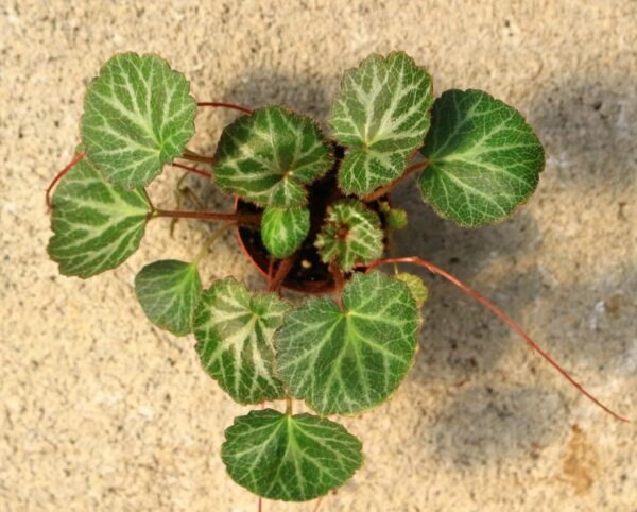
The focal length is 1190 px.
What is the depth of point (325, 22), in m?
0.60
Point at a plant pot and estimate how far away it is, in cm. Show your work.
Position in the image: (307, 254)
Edge pixels: (264, 276), (342, 151)
Size in the image = sqrt((342 - 264)**2 + (276 - 151)**2) = 147 px
Real size ~ 7.1 cm
Distance = focal length * real size / size in the image = 1190 * 7.1 / 147 = 57.5 cm
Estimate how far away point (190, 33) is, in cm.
59.9
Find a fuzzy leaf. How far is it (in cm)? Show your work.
Position in the image: (380, 119)
Edge pixels: (357, 193), (400, 52)
Size in the image = sqrt((400 - 357)**2 + (193 - 52)**2) = 147 px
Real size ~ 6.2 cm
Distance = focal length * real size / size in the image = 1190 * 6.2 / 147 = 50.2 cm
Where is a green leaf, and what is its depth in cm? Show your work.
Position in the image: (349, 345)
Edge pixels: (290, 392), (411, 296)
Size in the image = sqrt((411 - 290)**2 + (392 - 296)**2) = 154 px
Real size ~ 6.4 cm
Distance = focal length * real size / size in the image = 1190 * 6.4 / 154 = 49.5 cm
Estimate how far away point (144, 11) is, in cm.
59.8
